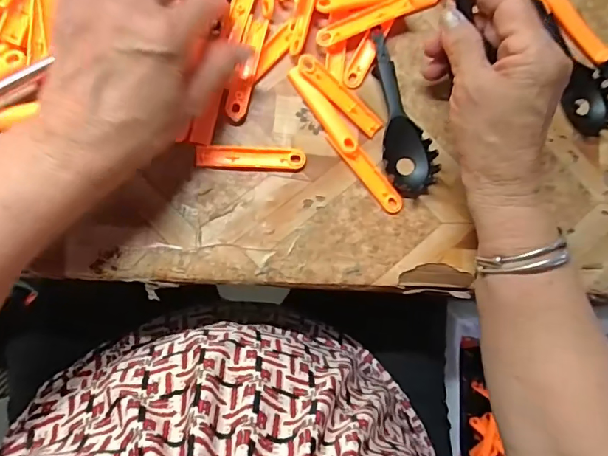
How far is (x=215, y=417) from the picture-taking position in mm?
263

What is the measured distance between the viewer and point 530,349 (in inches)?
11.77

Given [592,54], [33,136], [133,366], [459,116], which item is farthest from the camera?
[592,54]

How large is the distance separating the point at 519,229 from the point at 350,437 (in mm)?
161

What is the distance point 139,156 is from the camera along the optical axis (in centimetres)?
26.6

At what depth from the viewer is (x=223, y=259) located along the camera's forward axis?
32.5 centimetres

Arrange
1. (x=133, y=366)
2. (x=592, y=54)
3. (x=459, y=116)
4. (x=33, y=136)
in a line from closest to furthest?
(x=33, y=136) < (x=459, y=116) < (x=133, y=366) < (x=592, y=54)

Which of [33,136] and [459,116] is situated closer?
[33,136]

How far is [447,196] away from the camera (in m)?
0.352

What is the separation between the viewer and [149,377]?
304 millimetres

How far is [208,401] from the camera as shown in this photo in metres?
0.263

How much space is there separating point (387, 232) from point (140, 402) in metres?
0.199

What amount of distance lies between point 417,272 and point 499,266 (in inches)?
2.39

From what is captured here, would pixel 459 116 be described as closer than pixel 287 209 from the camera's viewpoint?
Yes

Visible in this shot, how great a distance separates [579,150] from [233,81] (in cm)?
27.5

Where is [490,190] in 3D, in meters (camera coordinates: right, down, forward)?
(0.118, -0.024, 0.293)

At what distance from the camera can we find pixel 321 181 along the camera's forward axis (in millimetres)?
341

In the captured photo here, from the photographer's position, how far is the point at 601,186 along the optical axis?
368 millimetres

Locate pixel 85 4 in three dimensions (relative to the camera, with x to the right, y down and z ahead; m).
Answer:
(-0.118, -0.121, 0.254)

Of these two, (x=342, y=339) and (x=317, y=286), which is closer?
(x=317, y=286)

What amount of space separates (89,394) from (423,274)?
243mm

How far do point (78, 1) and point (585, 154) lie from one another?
0.370 meters

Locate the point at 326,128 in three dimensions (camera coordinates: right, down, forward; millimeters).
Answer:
(17, -73, 342)
